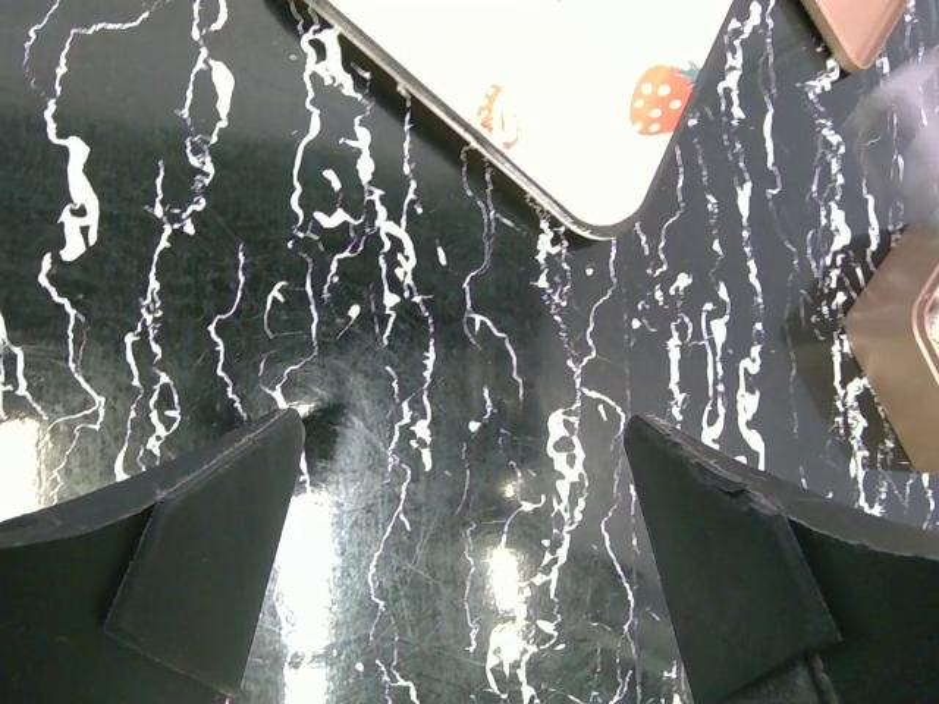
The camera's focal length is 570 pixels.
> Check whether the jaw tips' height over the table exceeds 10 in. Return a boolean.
False
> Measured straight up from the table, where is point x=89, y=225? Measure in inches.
Approx. 0.0 in
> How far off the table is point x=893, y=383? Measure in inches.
Approx. 0.8 in
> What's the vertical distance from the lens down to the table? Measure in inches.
Approx. 11.2 in
